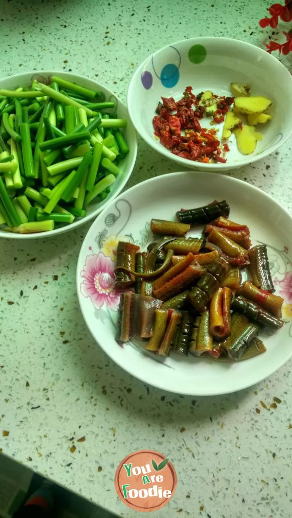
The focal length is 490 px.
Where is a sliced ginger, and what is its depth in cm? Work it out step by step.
Pixel: (252, 104)
Edges: (234, 104), (271, 103)
Size in pixels = sqrt((271 - 234)**2 + (104 - 103)**2) = 37 px
Actual size ~ 4.0 cm
Depth = focal length * actual size / size in pixels = 490 * 4.0 / 37 = 53.0 cm
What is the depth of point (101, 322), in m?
0.444
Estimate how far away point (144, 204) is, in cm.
49.5
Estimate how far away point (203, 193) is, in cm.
49.9
